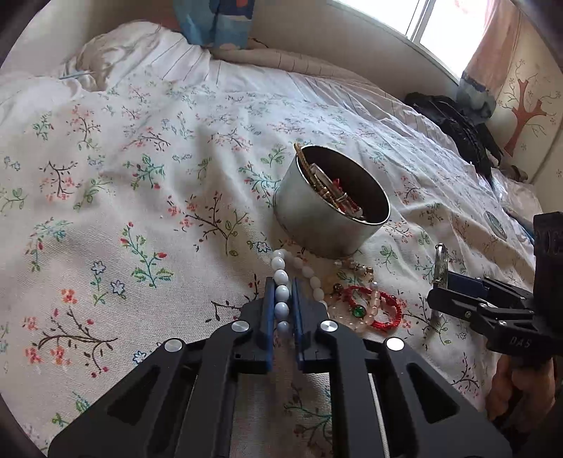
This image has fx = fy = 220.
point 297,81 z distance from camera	583 mm.
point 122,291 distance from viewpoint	103 mm.
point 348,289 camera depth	160 mm.
